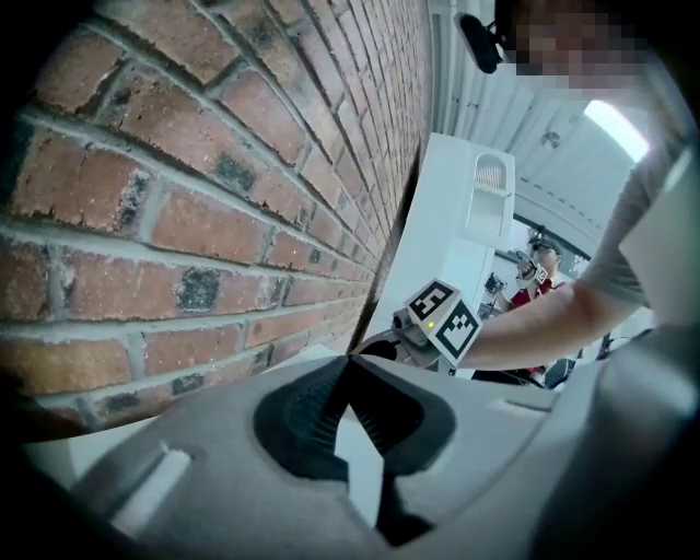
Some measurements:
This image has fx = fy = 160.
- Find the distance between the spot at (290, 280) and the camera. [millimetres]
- 240 mm
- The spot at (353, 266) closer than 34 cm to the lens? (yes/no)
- no
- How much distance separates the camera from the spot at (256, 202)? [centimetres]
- 14.5 cm
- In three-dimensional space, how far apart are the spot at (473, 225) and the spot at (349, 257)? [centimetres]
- 71.0 cm
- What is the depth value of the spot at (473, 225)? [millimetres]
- 701 mm
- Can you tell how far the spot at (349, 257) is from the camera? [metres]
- 0.431 m
